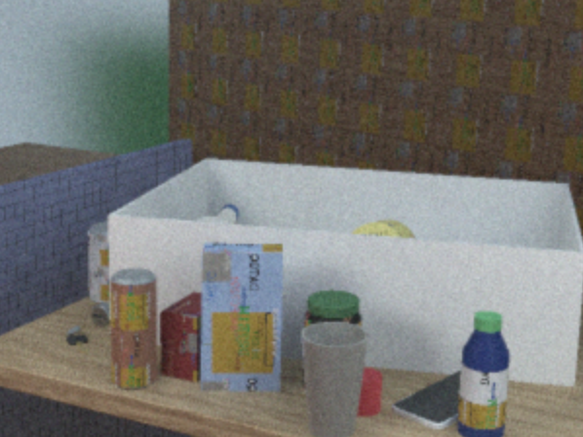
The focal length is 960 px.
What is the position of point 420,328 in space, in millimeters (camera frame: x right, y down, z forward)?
(161, 137, 1194)

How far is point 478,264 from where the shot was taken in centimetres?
115.7

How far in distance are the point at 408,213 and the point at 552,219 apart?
233 mm

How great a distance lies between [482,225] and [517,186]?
0.282 feet

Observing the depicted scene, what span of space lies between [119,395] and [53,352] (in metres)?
0.160

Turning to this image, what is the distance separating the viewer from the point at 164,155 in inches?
73.44

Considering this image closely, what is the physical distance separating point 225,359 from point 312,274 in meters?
0.157

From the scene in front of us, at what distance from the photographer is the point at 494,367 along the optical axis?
3.306 ft

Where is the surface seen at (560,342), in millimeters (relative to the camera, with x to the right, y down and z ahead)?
(328, 151, 1157)

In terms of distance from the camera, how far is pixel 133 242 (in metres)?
1.253

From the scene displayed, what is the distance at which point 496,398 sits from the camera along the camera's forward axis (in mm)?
1018

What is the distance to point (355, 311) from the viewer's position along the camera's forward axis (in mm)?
1106

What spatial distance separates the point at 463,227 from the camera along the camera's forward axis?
5.090 ft

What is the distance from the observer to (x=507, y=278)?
1.153m

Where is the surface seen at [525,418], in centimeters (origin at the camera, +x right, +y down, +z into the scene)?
(26.5, 22.7, 108.4)

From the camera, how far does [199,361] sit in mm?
1170

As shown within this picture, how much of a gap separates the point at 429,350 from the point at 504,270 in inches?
5.50
